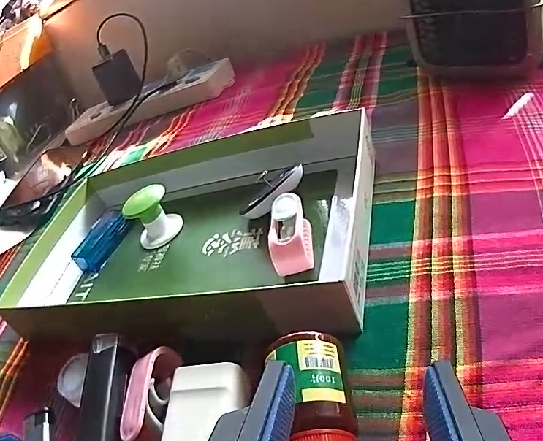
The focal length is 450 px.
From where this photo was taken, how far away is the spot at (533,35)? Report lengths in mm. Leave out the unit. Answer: 293
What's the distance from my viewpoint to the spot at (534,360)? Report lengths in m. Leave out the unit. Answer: 0.146
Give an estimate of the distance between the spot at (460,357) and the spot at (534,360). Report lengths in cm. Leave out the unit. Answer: 3.1
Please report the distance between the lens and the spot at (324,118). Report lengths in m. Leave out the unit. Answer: 0.286
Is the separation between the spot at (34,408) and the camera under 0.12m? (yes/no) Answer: no
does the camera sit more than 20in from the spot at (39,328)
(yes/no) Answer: no
